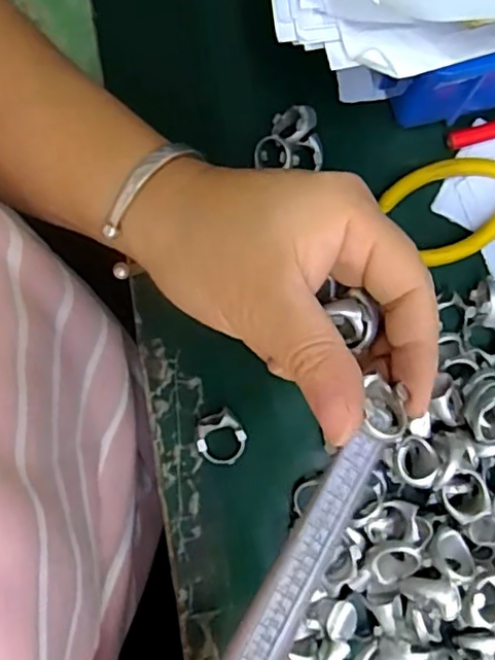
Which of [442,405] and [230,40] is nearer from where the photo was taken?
[442,405]

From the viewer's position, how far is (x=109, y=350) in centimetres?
29.0

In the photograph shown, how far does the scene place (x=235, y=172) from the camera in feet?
0.693

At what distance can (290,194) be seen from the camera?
0.199 metres

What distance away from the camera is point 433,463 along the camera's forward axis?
0.268 meters

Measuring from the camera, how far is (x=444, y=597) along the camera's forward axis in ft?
0.843

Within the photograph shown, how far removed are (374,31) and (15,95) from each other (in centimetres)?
12.9

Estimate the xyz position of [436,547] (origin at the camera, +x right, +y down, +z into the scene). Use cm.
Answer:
(7.9, 8.7, 26.9)

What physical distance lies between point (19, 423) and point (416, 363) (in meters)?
0.129

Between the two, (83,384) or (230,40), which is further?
(230,40)

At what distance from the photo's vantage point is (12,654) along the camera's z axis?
20.7 centimetres

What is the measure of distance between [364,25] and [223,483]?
20.3 centimetres

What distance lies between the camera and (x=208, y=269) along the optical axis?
7.91 inches

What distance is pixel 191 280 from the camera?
0.204 m

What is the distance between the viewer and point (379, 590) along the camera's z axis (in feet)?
0.915

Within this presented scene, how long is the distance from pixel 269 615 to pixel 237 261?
114mm

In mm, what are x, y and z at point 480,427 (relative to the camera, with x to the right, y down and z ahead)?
(99, 39, 267)

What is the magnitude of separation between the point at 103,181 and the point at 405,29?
0.119 m

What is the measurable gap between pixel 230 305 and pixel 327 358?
0.115ft

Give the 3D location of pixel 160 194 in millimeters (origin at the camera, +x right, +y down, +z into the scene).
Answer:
(-29, -47, 209)
